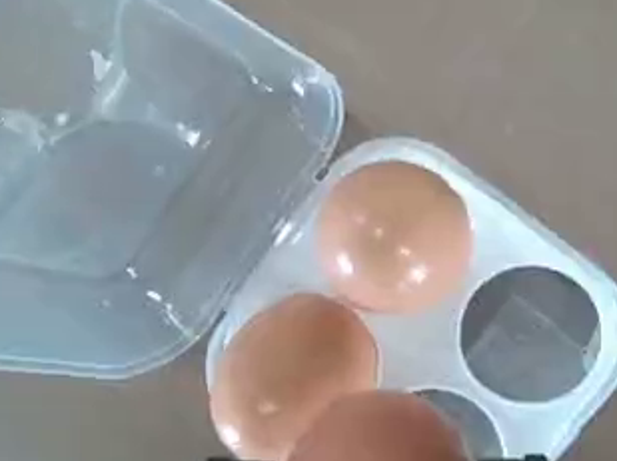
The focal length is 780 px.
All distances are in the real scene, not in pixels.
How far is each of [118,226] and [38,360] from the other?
1.73 inches

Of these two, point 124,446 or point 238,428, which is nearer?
point 238,428

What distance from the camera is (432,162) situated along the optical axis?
217 mm

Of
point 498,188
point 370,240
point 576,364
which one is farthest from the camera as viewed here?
point 498,188

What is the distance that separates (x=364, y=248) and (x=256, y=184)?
4.7 centimetres

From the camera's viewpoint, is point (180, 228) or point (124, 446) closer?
point (180, 228)

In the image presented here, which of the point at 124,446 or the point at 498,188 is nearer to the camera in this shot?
the point at 498,188

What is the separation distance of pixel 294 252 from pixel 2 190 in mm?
78

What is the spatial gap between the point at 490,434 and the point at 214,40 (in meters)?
0.134

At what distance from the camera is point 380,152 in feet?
0.709

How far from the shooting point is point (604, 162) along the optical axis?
23.6 cm

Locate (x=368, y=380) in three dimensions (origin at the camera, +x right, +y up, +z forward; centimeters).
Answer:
(1.8, -4.3, 22.3)

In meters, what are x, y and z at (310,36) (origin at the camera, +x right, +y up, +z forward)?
(0.001, 0.062, 0.253)

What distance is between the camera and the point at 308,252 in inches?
9.02

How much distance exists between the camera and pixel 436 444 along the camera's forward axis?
12.9 centimetres

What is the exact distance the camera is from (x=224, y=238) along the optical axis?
0.232 meters

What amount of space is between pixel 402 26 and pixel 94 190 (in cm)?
10.6

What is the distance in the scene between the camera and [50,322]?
0.212 metres

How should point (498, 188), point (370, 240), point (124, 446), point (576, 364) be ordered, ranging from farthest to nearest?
1. point (124, 446)
2. point (498, 188)
3. point (576, 364)
4. point (370, 240)

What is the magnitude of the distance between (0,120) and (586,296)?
156 millimetres

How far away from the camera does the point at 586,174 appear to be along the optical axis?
238mm

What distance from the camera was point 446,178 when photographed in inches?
8.48

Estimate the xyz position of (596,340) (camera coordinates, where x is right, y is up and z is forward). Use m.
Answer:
(0.084, -0.032, 0.216)
